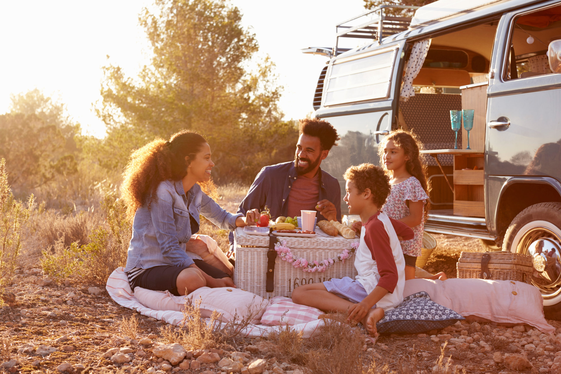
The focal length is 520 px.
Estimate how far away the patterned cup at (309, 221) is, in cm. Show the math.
Endpoints: (309, 210), (309, 230)
Actual size ≈ 16.1 cm
Size in pixels = 230 - 210 = 20 px
Distance from the camera = focal length * actual size / size in pixels = 520 * 16.1 / 20 = 418.6 cm
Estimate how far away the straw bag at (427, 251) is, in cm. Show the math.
Endpoints: (429, 234), (421, 268)
Actual size ≈ 30.9 cm
Size in pixels = sqrt((429 - 421)^2 + (268 - 234)^2) = 35 px
Distance from the camera = focal length * actual size / size in pixels = 520 * 30.9 / 35 = 459.1 cm
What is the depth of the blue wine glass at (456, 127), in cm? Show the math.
Endpoints: (455, 110), (455, 148)
Actual size ≈ 38.7 cm
Size in pixels = 148 - 110 = 38 px
Distance from the camera = focal length * actual size / size in pixels = 520 * 38.7 / 38 = 529.6 cm
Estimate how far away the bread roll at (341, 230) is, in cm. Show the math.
Endpoints: (330, 221), (354, 237)
Actual size ≈ 22.3 cm
Size in pixels = sqrt((354 - 330)^2 + (237 - 221)^2) = 29 px
Distance from the camera = focal length * actual size / size in pixels = 520 * 22.3 / 29 = 399.9 cm
